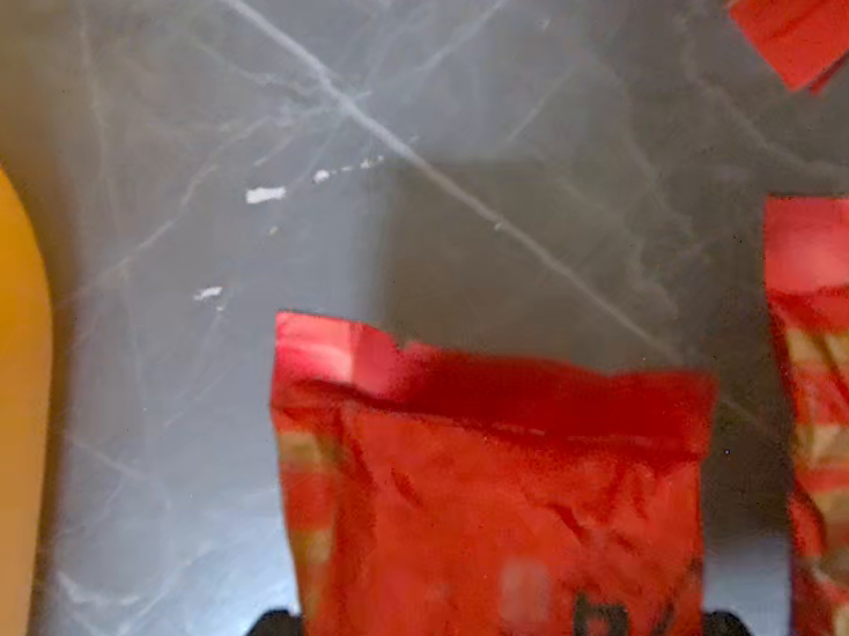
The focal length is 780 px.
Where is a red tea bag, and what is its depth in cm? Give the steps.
Pixel: (487, 486)
Opposite edges: (302, 605), (700, 625)
Apparent size = sqrt((700 - 302)^2 + (625 - 605)^2) = 399 px
True size ≈ 4.2 cm
Distance = focal length * true size / apparent size = 780 * 4.2 / 399 = 8.2 cm
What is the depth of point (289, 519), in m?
0.084
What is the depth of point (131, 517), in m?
0.128
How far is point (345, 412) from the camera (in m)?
0.086
